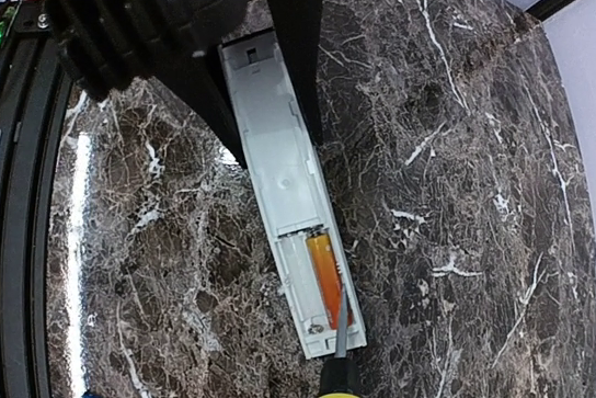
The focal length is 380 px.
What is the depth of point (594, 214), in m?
0.531
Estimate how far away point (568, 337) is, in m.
0.448
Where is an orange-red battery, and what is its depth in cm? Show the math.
Location: (319, 246)
Opposite edges: (316, 235), (338, 312)
Size in pixels = √((338 - 316)² + (312 - 235)²) = 80 px
Physical size ≈ 3.5 cm
Distance from the camera = focal length × physical size / size in pixels = 380 × 3.5 / 80 = 16.6 cm
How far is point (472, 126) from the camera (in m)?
0.420
